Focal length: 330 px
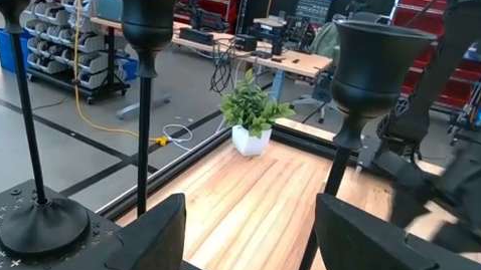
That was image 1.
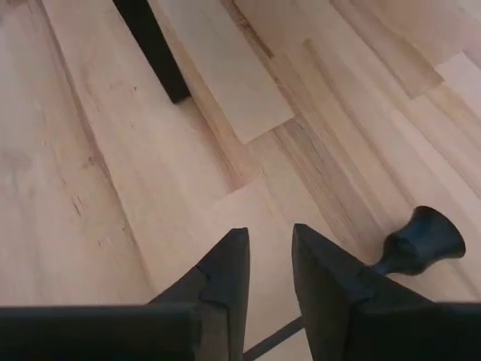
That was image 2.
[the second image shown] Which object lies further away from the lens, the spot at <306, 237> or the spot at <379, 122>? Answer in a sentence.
Given the spot at <306, 237> and the spot at <379, 122>, the farther one from the lens is the spot at <379, 122>.

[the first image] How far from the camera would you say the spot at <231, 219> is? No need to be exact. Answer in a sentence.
The spot at <231, 219> appears at a camera distance of 54 cm.

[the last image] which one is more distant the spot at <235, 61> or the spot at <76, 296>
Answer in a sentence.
Comparing how far the spot at <235, 61> and the spot at <76, 296> are from the camera, the farther is the spot at <235, 61>.

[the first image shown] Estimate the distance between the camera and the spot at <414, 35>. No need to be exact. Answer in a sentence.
The z-distance from the camera to the spot at <414, 35> is 11 cm.

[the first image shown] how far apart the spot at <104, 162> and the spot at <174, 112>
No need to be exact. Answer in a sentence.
Measured point to point, the spot at <104, 162> and the spot at <174, 112> are 109 cm apart.

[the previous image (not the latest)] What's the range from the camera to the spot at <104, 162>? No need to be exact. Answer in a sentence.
The spot at <104, 162> appears at a camera distance of 213 cm.

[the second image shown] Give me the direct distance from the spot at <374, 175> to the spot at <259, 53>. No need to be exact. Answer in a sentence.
Taking depth into account, the spot at <374, 175> and the spot at <259, 53> are 12 cm apart.

